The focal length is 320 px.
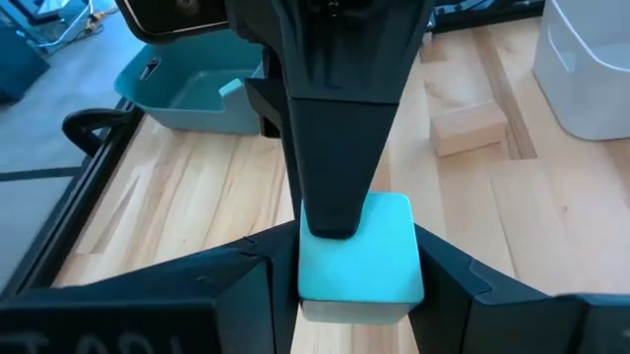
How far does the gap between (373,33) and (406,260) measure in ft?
0.179

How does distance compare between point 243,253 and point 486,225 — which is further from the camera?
point 486,225

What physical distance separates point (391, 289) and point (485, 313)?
1.05 inches

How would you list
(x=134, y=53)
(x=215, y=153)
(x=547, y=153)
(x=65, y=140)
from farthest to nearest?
(x=134, y=53), (x=65, y=140), (x=215, y=153), (x=547, y=153)

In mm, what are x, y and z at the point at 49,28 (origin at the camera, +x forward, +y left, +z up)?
(2991, 2542, 1441)

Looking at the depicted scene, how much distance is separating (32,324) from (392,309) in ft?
0.235

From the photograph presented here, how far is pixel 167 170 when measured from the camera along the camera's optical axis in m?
0.394

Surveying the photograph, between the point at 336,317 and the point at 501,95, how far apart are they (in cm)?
33.2

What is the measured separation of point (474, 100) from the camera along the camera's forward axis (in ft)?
1.111

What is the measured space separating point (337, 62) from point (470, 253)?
0.233 metres

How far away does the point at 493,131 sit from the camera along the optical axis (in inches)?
11.47

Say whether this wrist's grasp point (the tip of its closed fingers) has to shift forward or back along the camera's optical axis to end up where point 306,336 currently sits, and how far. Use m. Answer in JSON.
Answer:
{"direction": "forward", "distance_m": 0.139}

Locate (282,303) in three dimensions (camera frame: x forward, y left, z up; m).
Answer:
(0.072, 0.008, -0.028)

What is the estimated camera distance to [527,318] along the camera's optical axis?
0.045 m

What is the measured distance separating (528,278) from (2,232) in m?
2.327

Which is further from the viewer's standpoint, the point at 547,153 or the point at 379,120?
the point at 547,153

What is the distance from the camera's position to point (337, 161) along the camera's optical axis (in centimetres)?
7.9

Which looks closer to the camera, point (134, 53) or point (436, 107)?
point (436, 107)

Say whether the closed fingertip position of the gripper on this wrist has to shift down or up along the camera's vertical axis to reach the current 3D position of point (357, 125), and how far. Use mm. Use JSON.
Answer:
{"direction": "up", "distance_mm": 32}

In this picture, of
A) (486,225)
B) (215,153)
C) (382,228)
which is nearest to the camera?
(382,228)

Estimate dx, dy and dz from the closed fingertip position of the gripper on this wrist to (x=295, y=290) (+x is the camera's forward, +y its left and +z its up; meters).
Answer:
(-0.024, 0.016, -0.011)

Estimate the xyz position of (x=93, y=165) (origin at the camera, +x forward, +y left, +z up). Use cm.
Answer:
(41.2, 29.3, 1.9)

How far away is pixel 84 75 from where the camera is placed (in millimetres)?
2463

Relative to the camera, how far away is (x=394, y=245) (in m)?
0.084

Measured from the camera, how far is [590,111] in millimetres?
259

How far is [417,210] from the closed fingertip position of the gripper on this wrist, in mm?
192

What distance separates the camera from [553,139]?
0.955 feet
